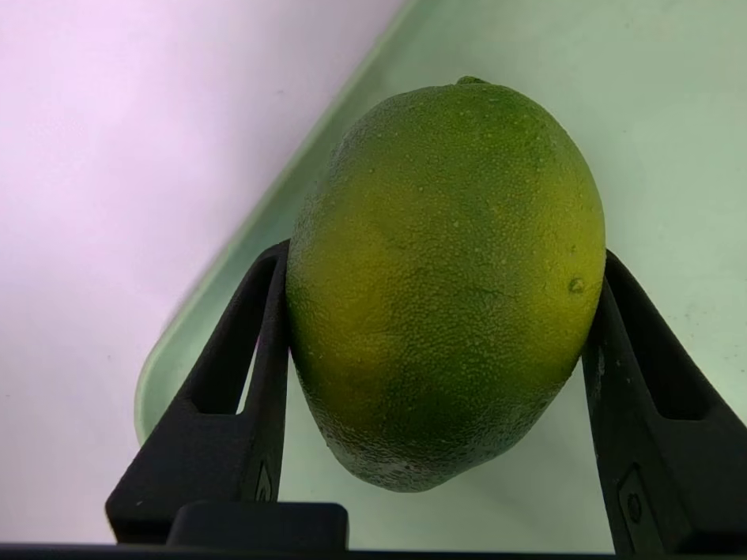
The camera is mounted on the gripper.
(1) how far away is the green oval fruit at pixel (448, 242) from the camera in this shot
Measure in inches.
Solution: 3 in.
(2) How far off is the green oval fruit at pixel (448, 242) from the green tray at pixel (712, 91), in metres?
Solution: 0.11 m.
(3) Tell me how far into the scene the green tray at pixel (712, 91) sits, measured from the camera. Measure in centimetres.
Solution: 14 cm.
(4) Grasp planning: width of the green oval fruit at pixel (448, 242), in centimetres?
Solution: 6 cm.
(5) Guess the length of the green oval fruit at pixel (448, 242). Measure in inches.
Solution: 3 in.
